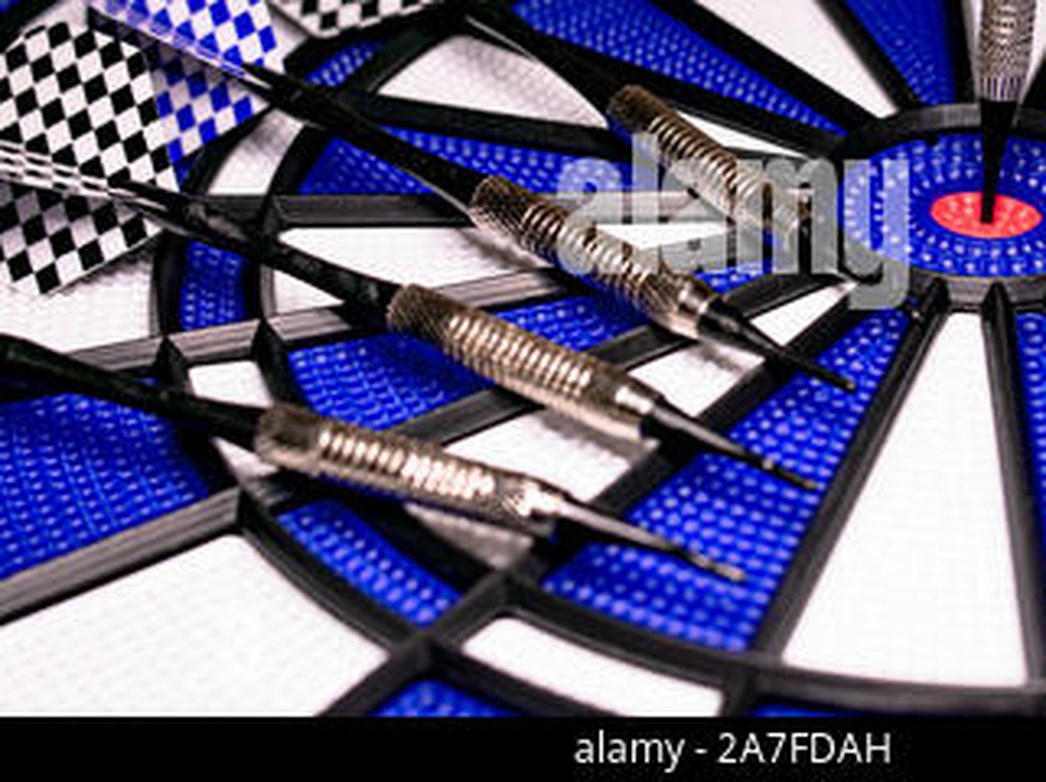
Q1. Which object, the metal dart barrel at 444,483 or the silver dart at 496,203, has more distance to the camera?
[a] the metal dart barrel
[b] the silver dart
A1. b

Q2. Length of the metal dart barrel at 444,483 (longest side)?
[a] 3.9 inches
[b] 2.6 inches
[c] 1.8 inches
A2. b

